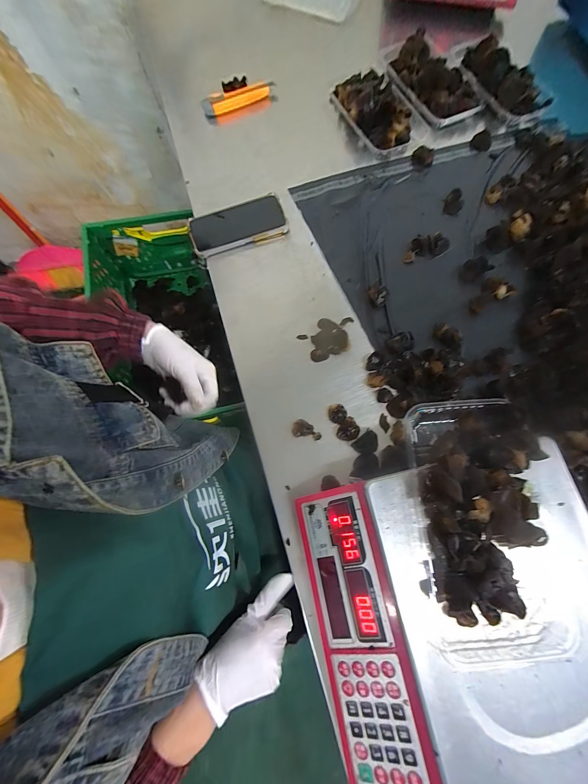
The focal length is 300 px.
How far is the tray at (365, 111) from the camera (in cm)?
57.4
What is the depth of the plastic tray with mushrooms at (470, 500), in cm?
29.3
